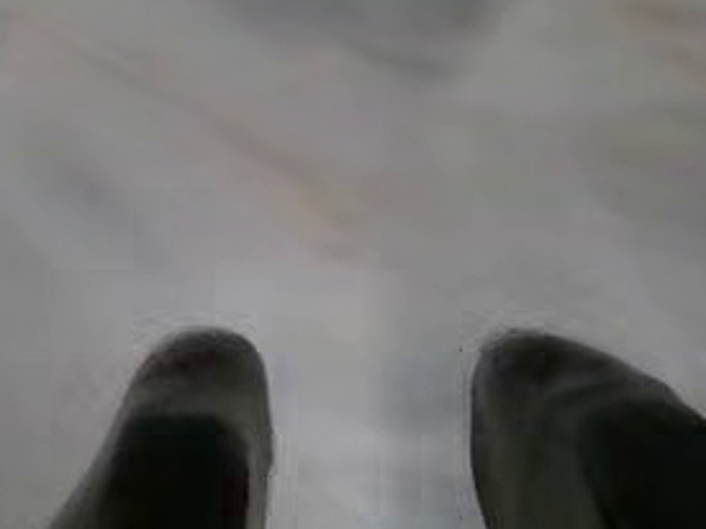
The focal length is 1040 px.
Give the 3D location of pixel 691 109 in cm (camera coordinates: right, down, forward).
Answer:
(24.0, -11.1, 78.6)

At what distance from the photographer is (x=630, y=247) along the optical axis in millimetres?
764

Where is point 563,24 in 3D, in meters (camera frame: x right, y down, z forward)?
(0.150, -0.173, 0.783)

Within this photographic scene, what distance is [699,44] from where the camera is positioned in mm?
793

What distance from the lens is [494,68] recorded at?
0.771 m

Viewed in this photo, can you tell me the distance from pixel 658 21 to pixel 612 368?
757 mm

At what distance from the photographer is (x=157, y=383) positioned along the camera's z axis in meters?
0.079

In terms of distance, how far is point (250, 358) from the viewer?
0.299 ft

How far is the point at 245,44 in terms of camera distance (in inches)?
29.64

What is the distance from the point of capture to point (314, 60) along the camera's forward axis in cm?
75.6

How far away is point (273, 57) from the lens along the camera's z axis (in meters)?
0.753

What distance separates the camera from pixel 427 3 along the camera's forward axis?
2.539 feet

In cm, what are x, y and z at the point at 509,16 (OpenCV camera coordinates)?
(11.1, -17.9, 77.9)
